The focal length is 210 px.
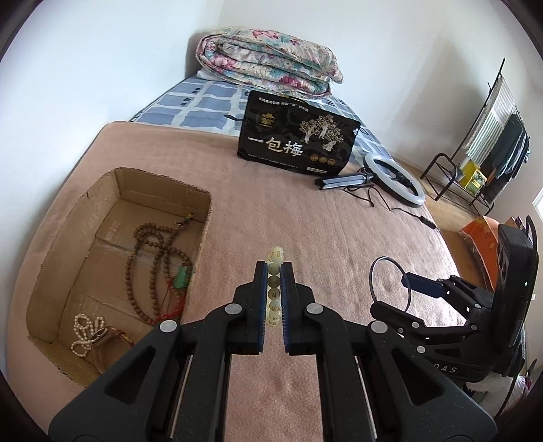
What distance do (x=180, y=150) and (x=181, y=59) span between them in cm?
66.8

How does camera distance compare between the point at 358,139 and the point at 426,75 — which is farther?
the point at 426,75

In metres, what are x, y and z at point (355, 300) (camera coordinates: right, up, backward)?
(0.127, -0.130, -0.283)

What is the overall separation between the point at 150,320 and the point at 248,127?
35.9 cm

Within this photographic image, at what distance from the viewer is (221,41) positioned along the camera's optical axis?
690 mm

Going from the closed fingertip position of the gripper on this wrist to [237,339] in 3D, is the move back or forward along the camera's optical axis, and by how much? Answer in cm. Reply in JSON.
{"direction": "back", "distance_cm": 6.4}

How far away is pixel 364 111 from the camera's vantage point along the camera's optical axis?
1.463m

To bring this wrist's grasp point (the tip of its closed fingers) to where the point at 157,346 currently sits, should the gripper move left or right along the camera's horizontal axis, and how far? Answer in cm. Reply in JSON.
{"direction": "left", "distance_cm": 4.0}

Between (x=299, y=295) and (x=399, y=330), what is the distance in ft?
0.396

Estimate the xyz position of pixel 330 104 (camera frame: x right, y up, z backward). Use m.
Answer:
(0.361, 0.681, -1.133)

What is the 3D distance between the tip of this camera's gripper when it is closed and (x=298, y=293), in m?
0.040

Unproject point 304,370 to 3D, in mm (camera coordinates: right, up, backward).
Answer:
(38, -185, -196)

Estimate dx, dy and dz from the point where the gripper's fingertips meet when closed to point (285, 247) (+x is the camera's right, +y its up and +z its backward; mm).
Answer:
(20, -15, -184)

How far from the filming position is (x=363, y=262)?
1.102ft

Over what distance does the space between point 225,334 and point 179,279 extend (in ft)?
0.620

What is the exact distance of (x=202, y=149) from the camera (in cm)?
41.5

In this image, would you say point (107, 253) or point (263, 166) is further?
point (263, 166)

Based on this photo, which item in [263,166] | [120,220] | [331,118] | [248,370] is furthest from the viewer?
[263,166]

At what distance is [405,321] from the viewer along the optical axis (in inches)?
5.14

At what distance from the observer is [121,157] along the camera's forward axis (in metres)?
0.331

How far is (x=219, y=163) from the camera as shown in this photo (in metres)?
0.403

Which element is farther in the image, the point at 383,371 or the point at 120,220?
the point at 120,220

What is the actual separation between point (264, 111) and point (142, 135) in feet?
0.921

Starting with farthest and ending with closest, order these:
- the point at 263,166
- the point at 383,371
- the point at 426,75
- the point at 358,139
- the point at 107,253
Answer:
the point at 426,75 > the point at 358,139 > the point at 263,166 > the point at 107,253 > the point at 383,371

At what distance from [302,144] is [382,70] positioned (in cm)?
147.8

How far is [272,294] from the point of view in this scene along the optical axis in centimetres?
12.9

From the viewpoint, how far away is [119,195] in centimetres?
26.5
